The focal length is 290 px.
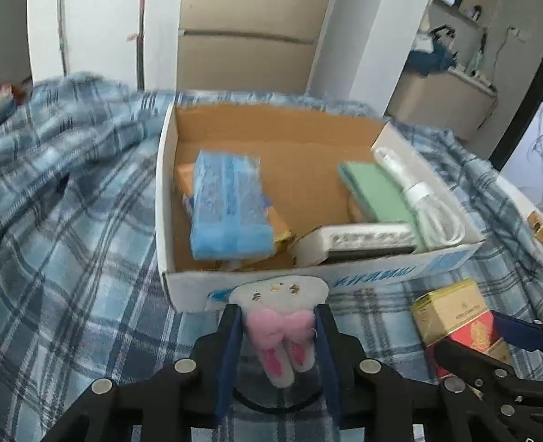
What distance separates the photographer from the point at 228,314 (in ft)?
0.354

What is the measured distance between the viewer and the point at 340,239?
143mm

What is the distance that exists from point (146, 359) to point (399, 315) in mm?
161

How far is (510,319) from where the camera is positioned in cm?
13.6

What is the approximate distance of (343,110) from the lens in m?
0.390

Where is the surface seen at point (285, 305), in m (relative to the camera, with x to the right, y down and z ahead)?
(0.006, 0.035, 0.114)

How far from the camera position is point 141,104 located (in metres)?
0.302

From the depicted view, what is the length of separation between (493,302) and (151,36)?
161.9 centimetres

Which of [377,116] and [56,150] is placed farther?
[377,116]

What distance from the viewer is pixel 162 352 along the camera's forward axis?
0.131 meters

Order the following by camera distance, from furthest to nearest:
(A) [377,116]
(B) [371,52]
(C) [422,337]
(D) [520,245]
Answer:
(B) [371,52], (A) [377,116], (D) [520,245], (C) [422,337]

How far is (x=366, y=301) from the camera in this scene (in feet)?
0.580

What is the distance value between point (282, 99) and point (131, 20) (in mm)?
1311

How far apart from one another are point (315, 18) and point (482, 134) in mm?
1531

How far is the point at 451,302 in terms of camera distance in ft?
0.495

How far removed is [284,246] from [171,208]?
7.9 cm

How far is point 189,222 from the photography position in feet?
0.623

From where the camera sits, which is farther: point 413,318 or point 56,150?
point 56,150

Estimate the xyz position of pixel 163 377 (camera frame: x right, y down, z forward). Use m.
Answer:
(-0.031, 0.044, 0.067)

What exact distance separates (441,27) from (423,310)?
1875 millimetres

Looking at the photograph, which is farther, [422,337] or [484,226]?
[484,226]

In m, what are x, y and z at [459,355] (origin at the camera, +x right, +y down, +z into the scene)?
(0.104, 0.073, 0.119)

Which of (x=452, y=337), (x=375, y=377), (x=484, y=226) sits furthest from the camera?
(x=484, y=226)
